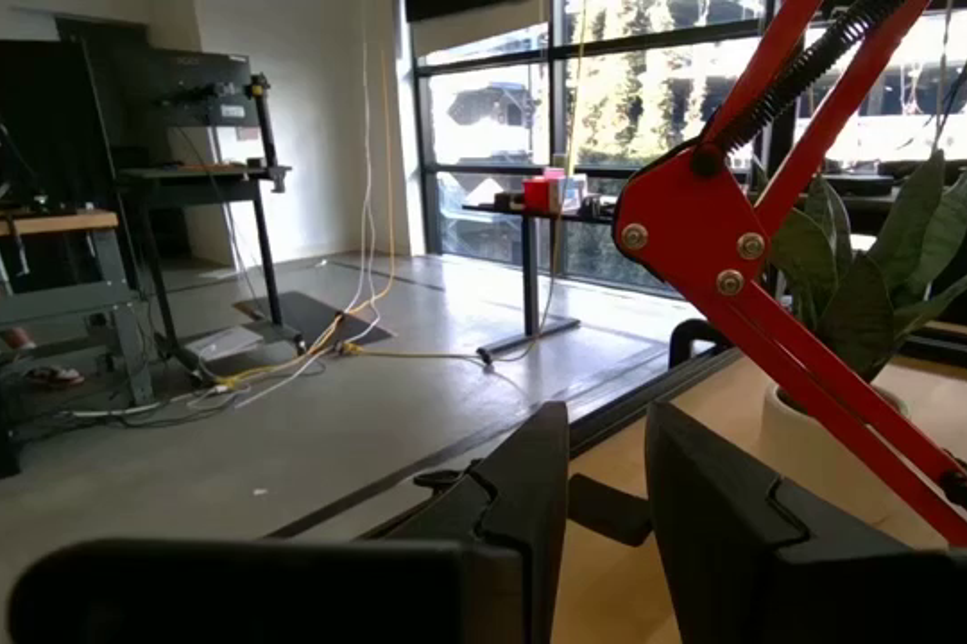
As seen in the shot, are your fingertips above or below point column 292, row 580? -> above
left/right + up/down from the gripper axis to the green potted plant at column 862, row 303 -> right 173 mm and down 49 mm
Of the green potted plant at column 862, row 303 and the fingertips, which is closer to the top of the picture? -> the green potted plant at column 862, row 303
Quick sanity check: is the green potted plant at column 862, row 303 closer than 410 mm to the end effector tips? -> yes
